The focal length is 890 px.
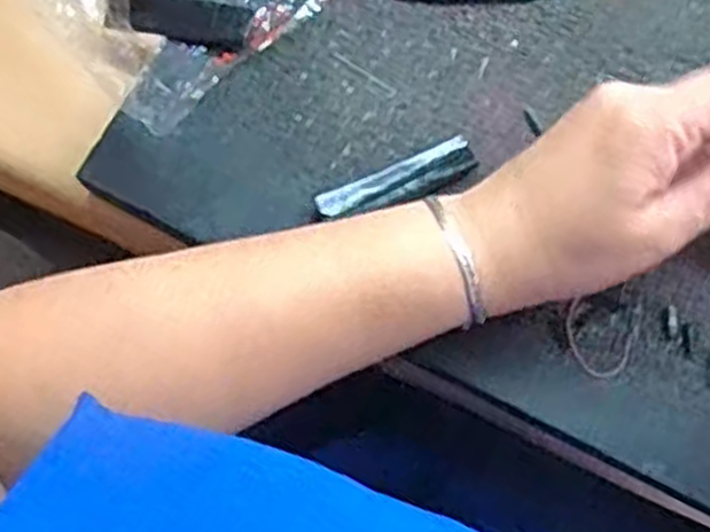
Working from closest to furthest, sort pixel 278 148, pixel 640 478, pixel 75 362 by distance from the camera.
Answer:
1. pixel 75 362
2. pixel 640 478
3. pixel 278 148

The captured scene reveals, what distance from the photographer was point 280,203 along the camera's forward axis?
37.9cm

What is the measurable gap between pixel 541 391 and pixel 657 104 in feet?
0.402

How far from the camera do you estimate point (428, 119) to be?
0.383 metres

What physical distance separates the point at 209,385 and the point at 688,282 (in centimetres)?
19.7

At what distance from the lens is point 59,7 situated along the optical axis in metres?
0.400

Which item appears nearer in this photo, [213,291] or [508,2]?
[213,291]

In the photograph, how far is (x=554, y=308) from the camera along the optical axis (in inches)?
14.13

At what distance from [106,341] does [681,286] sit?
22.5cm

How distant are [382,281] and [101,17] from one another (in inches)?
7.46

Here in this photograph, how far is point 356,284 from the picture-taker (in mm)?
320

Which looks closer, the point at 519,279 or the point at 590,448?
the point at 519,279

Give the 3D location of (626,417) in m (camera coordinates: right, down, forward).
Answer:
(0.109, 0.061, 0.351)

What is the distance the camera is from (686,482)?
13.67 inches

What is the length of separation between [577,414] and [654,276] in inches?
2.58

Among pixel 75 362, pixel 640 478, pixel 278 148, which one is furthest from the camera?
pixel 278 148

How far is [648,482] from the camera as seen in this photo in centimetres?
34.9

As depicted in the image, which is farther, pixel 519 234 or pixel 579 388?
pixel 579 388

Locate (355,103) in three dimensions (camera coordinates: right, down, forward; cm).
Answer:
(0.0, -7.1, 38.7)

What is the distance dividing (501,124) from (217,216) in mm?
129

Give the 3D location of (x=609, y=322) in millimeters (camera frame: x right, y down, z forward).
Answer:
(104, 23, 358)

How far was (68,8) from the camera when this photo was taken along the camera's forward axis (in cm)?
40.0

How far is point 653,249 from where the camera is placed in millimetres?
311
